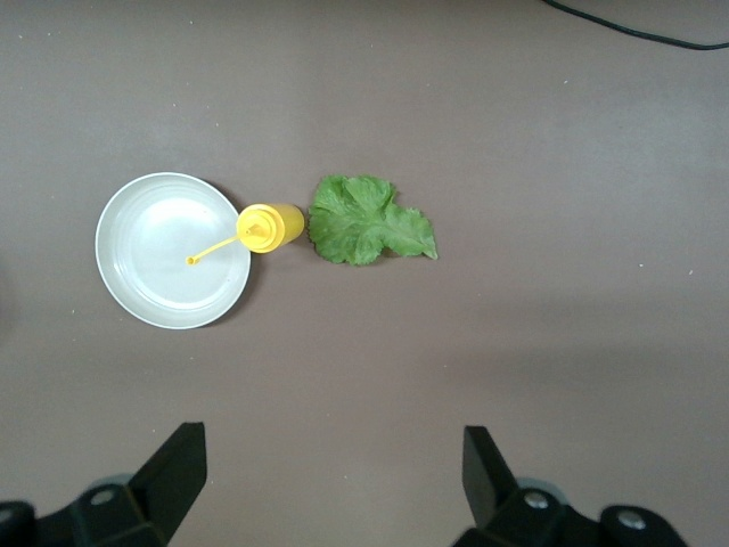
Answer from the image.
Prompt: Would the leaf be too wide to fit between fingers spread 17 cm apart?
Response: nope

Prompt: Which horizontal direction in the frame leads the cream-white plate at [165, 217] to the leaf?
Response: right

